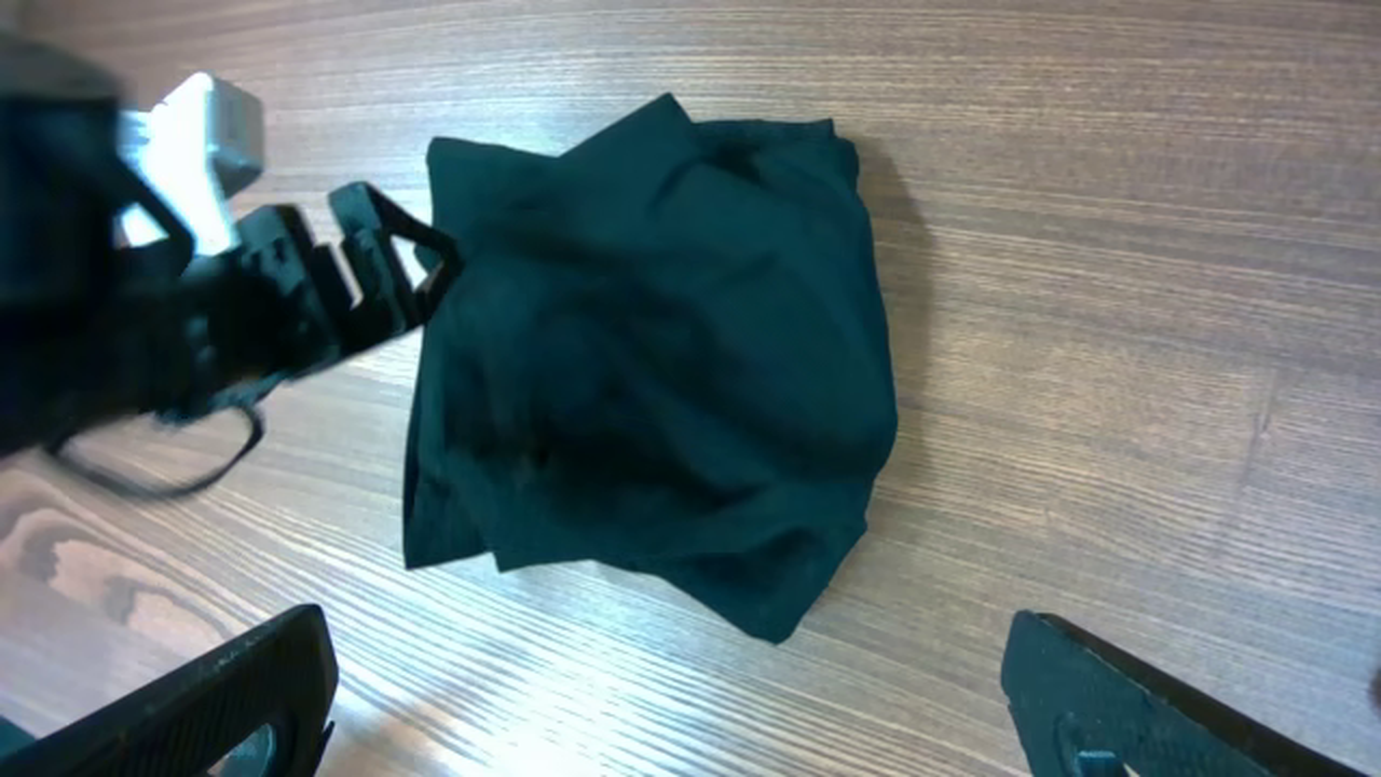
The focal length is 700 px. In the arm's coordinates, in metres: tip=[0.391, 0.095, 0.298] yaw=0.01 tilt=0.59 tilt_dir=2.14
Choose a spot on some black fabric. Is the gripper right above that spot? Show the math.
Black fabric: pixel (654, 430)
Going straight down, the gripper lands at: (869, 488)
Offset right in the picture ≈ -0.116 m
Offset up in the picture ≈ 0.030 m
Picture right, in the arm's axes = (cos(yaw), sin(yaw)) = (cos(0.01), sin(0.01)) = (1.000, 0.010)
Picture up, in the arm's axes = (-sin(yaw), cos(yaw)) = (-0.010, 1.000)
Move = offset right × picture right + offset up × picture up = -0.116 × (1.000, 0.010) + 0.030 × (-0.010, 1.000) = (-0.116, 0.029) m
New position = tip + move = (0.391, 0.095) + (-0.116, 0.029) = (0.275, 0.124) m
Length of the move = √((-0.116)² + 0.029²) = 0.120 m
Lined up (within 0.02 m)? 0.120 ≥ 0.02, so no
